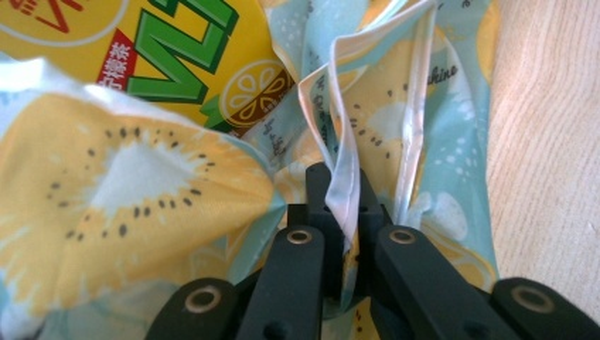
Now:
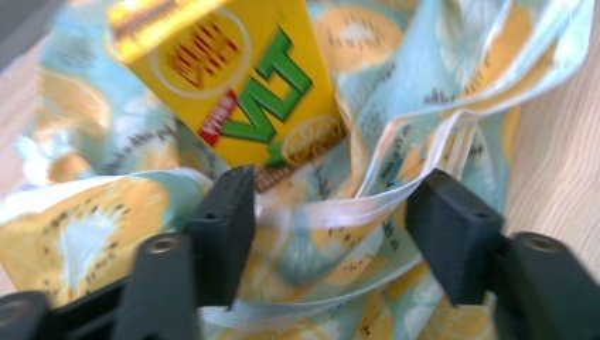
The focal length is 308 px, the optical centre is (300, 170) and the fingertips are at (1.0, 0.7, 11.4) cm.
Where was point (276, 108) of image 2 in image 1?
[196, 53]
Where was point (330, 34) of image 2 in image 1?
out of view
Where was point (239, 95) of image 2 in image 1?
[137, 40]
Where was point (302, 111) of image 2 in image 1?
[233, 54]
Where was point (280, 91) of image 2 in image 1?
[195, 29]
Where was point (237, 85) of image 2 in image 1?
[128, 26]
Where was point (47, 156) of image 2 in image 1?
out of view
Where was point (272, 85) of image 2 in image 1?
[181, 21]
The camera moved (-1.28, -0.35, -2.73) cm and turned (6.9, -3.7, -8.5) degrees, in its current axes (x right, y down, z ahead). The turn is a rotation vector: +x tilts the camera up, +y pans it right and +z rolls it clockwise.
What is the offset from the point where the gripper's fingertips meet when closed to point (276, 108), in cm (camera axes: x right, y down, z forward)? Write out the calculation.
Match in image 1: (196, 53)
Lens distortion: small
Corrected for the turn = (196, 53) rotated by (-6.9, 3.7, 8.5) degrees = (236, 84)
Parallax in x = 236 - 276 = -40 px
Pixels from centre = 236 - 300 = -64 px
Depth = (focal length * move right - pixels from centre * move ahead) / parallax = (308 * (-1.28) - (-64) * (-2.73)) / (-40) = (-394.24 - 174.72) / (-40) = -568.96 / (-40) = 14.2 cm
Right of the camera = (x - centre x) * depth / focal length = (276 - 300) * 14.2 / 308 = -1.1 cm
Down from the camera = (y - centre y) * depth / focal length = (108 - 170) * 14.2 / 308 = -2.9 cm
From the fingertips = (right, down, depth) - fingertips = (-1.1, -2.9, 14.2) - (1.0, 0.7, 11.4) = (-2.1, -3.6, 2.8) cm
Between the fingers? no
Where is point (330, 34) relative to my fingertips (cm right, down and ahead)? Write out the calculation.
Match in image 1: out of view, so can't triangulate
Estimated depth ≈ 15.8 cm
Right of the camera = (x - centre x) * depth / focal length = (330 - 300) * 15.8 / 308 = 1.5 cm
Down from the camera = (y - centre y) * depth / focal length = (34 - 170) * 15.8 / 308 = -7.0 cm
From the fingertips = (right, down, depth) - fingertips = (1.5, -7.0, 15.8) - (1.0, 0.7, 11.4) = (0.5, -7.7, 4.4) cm
Between the fingers? no
